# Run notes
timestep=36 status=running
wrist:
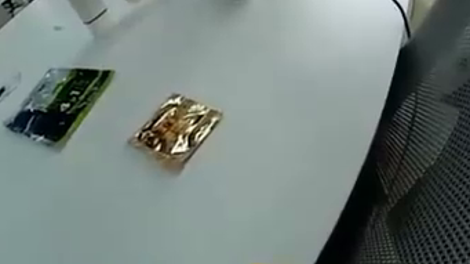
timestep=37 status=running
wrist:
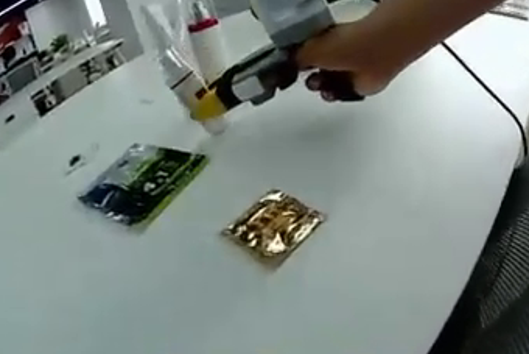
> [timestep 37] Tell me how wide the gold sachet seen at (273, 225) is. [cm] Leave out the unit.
5.8
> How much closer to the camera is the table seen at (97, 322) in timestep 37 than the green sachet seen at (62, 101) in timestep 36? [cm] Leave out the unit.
11.0
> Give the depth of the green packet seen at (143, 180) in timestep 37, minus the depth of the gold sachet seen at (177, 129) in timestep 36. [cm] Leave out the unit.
9.9
